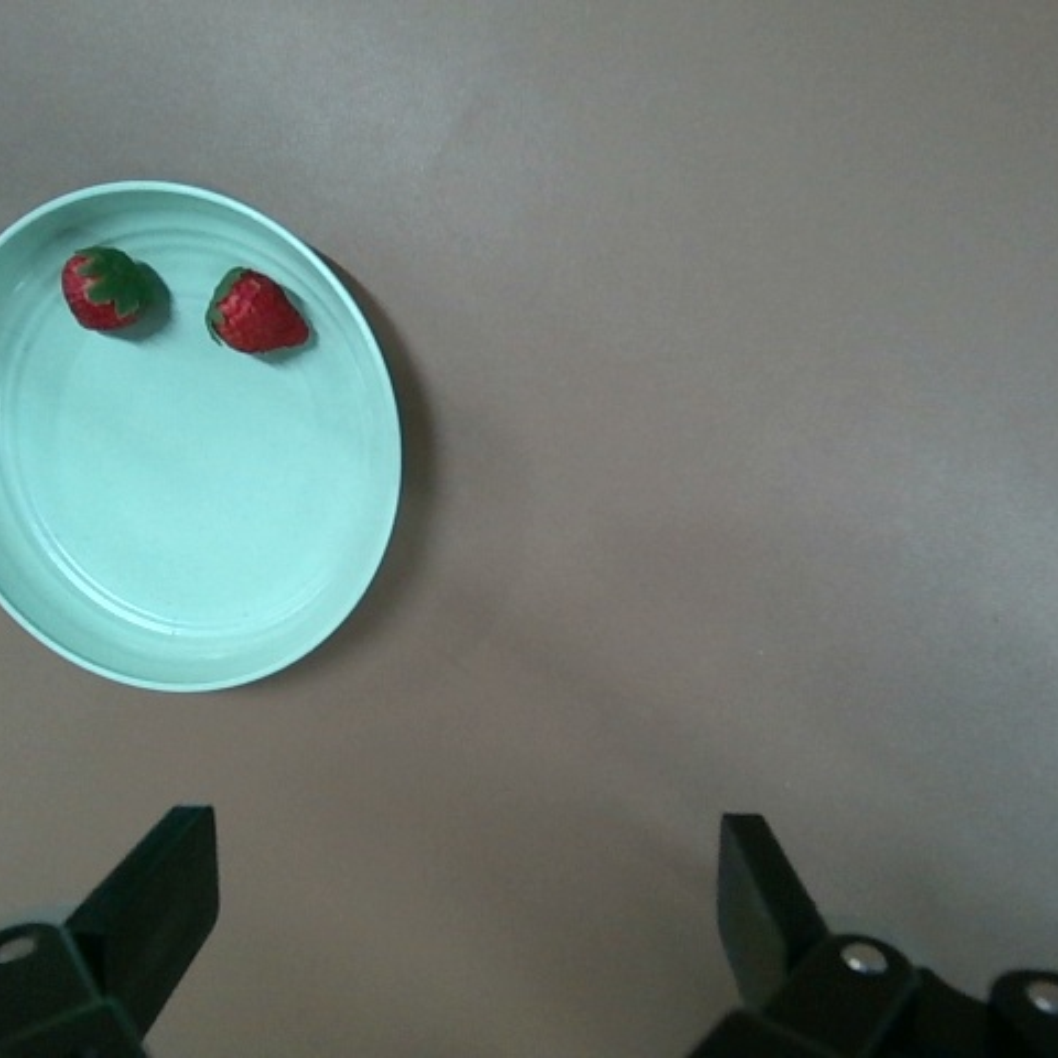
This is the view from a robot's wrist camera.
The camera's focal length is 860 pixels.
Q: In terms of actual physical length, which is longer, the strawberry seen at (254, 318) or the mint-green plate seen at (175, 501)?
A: mint-green plate
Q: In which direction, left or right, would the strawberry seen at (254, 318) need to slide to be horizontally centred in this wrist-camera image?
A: right
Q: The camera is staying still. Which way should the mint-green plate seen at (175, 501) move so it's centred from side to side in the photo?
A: right
